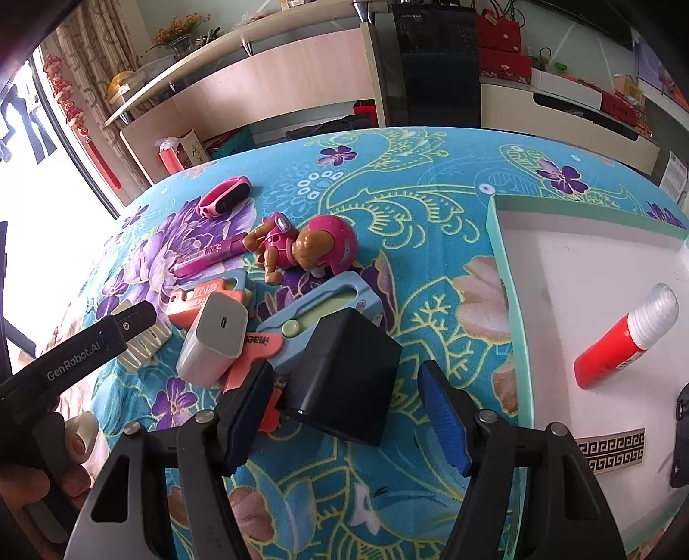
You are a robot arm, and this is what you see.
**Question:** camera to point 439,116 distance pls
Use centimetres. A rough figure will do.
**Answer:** 90cm.

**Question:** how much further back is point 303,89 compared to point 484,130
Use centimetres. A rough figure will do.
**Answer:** 78cm.

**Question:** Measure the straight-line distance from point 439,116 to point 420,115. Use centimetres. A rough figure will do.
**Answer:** 8cm.

